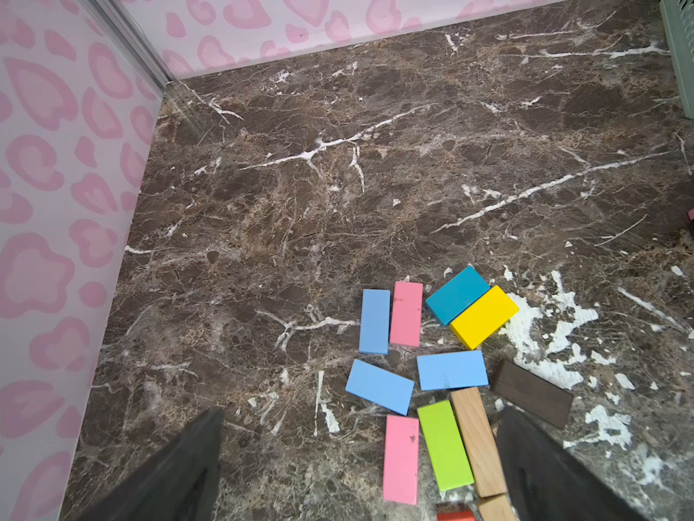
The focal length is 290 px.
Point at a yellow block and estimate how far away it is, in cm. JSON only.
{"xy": [484, 315], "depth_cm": 28.3}
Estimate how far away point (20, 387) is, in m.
0.313
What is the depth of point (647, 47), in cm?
38.4
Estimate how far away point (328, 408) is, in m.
0.287
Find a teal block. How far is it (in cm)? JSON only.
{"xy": [456, 295], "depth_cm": 29.4}
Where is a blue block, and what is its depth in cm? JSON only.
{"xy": [374, 321], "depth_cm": 29.7}
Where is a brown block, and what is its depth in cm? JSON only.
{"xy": [532, 394], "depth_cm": 25.4}
